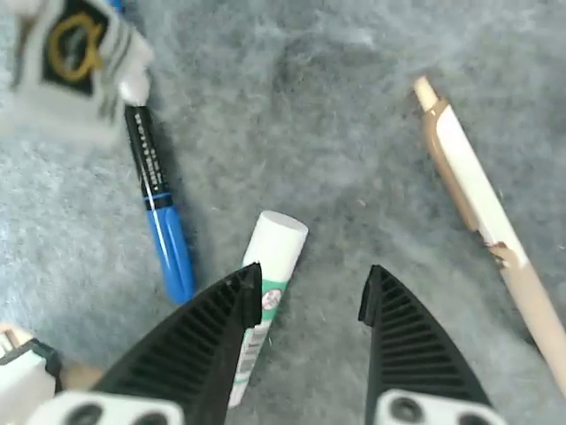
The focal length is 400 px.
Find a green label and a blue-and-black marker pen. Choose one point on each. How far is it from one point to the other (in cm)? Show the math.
Green label: at (273, 288), depth ≈ 15.5 cm
Blue-and-black marker pen: at (164, 220), depth ≈ 16.3 cm
Difference across the image ≈ 5.2 cm
Depth difference = 16.3 − 15.5 = 0.8 cm
Straight-line distance = √(difference across the image² + depth difference²) = √(5.2² + 0.8²) = 5.3 cm
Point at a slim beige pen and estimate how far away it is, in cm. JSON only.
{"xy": [478, 207], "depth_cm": 14.6}
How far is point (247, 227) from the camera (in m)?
0.168
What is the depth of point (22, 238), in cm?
18.3
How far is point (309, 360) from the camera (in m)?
0.175
